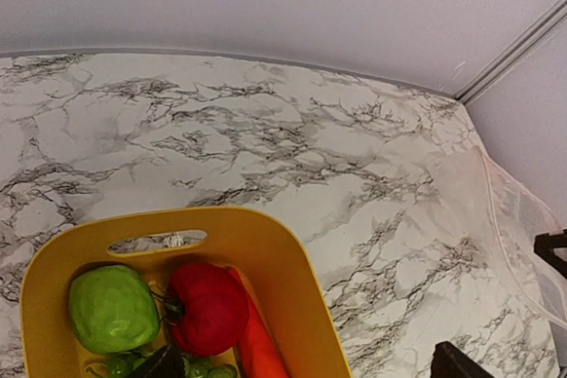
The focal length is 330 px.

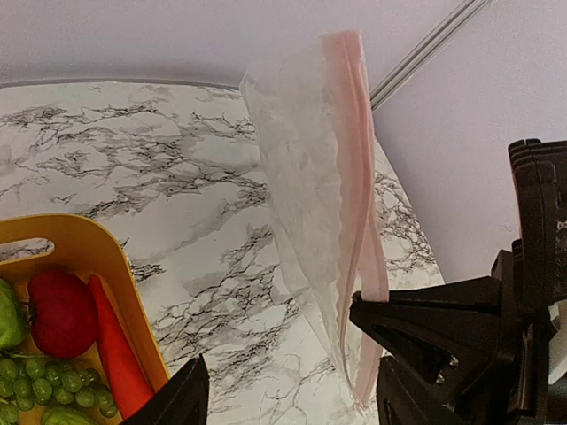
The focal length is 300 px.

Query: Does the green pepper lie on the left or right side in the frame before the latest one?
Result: Left
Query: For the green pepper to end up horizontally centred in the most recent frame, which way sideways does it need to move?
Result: Right
